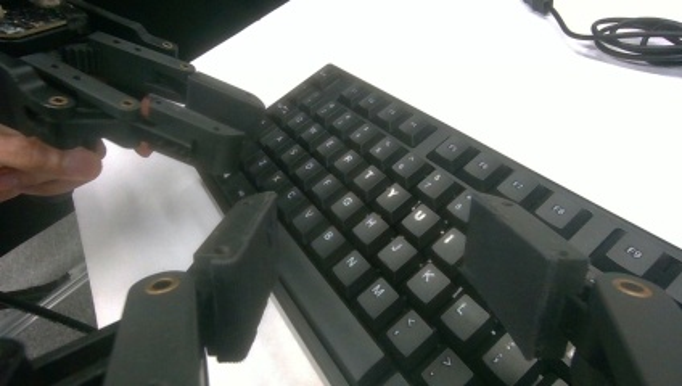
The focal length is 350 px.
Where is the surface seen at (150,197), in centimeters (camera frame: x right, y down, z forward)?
(-14.3, 0.3, 26.2)

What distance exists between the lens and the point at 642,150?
17.4cm

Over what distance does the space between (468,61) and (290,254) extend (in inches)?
7.54

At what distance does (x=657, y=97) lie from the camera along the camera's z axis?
0.190 metres

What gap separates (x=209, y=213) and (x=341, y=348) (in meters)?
0.138

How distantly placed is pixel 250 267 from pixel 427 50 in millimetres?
256

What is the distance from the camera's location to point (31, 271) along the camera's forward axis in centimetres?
121.4

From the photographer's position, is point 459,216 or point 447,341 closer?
point 447,341

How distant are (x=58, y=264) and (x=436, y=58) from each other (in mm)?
1438

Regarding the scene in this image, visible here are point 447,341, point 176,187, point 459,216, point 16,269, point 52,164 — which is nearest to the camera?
point 447,341

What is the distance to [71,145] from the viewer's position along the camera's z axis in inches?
6.01

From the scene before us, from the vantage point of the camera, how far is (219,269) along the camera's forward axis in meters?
0.066

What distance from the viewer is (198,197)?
24.6cm

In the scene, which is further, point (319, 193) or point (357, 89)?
point (357, 89)

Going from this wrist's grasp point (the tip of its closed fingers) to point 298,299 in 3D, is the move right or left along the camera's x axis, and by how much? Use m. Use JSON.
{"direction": "left", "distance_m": 0.028}

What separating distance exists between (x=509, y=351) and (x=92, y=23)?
250 mm

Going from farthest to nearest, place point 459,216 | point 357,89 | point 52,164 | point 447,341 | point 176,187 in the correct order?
point 176,187 > point 357,89 > point 52,164 > point 459,216 > point 447,341

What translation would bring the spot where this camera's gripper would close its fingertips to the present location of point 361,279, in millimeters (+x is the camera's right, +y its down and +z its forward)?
(0, 31, 40)

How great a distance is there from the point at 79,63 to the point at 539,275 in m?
0.216

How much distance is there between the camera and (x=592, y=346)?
0.062 metres

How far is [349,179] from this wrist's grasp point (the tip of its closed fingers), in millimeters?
81

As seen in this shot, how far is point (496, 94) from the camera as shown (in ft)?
0.746

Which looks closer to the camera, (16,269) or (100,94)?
(100,94)

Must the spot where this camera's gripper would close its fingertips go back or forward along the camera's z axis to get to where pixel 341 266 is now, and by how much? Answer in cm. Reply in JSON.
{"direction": "forward", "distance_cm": 4.6}

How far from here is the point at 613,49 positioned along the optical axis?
8.52 inches

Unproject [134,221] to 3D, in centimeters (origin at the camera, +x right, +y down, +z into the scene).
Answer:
(-14.8, 2.0, 25.0)

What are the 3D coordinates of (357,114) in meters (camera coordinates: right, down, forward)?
(0.011, -0.050, 0.224)
